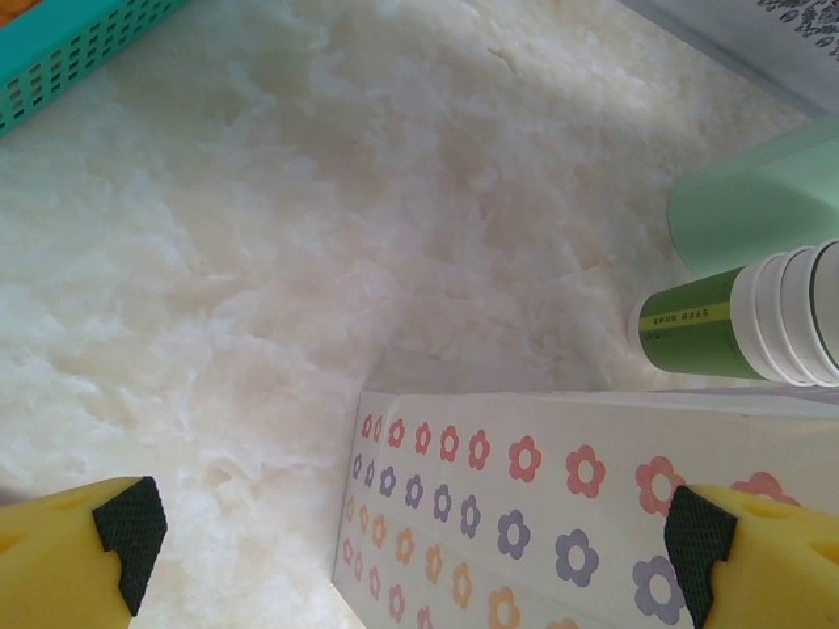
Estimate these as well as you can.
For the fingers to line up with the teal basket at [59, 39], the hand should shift 4.9 in left.
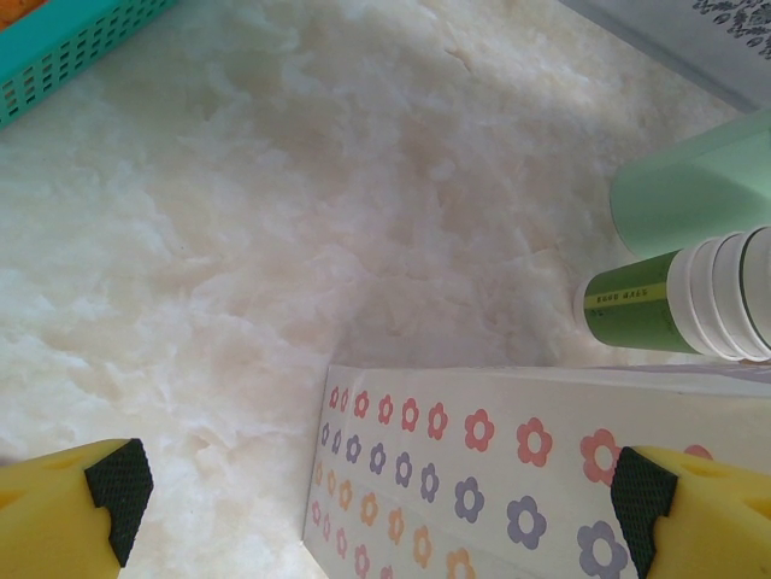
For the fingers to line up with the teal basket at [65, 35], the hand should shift 4.8 in left.
